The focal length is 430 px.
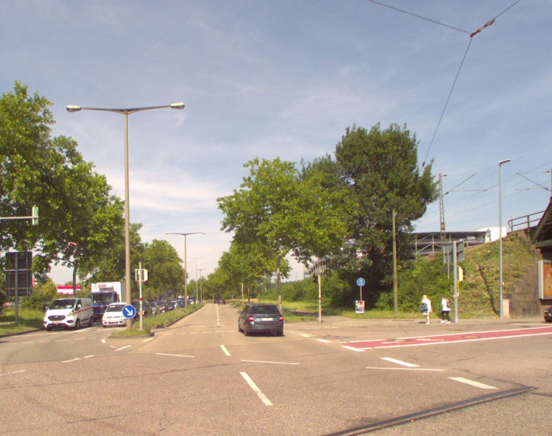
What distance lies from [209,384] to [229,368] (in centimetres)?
199

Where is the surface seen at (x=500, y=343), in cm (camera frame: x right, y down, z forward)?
(716, 417, 1568)

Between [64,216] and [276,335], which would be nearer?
[276,335]

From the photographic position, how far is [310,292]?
7126 centimetres

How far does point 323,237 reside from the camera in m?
33.3

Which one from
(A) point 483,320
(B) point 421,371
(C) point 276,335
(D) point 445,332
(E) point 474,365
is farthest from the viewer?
(A) point 483,320

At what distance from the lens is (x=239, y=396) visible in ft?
21.6

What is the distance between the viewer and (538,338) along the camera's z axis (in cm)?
1769

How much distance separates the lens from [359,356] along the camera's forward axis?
38.6ft

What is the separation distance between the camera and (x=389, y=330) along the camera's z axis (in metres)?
22.3

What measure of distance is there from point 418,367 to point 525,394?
8.88ft

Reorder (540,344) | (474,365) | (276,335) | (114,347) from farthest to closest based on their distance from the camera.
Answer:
1. (276,335)
2. (540,344)
3. (114,347)
4. (474,365)

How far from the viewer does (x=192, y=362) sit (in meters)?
10.4

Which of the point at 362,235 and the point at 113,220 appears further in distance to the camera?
the point at 362,235

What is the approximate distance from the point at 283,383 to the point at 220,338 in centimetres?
989

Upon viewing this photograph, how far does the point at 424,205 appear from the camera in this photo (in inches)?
1808

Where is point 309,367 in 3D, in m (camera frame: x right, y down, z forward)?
(0.71, 3.27, 9.60)

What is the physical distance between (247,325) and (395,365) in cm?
903

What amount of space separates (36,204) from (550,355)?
21.7 metres

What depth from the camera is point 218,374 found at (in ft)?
28.0

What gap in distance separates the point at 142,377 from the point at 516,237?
1471 inches

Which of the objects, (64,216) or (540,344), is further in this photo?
(64,216)

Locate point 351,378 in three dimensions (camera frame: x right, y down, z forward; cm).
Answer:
(139, 299, 830)
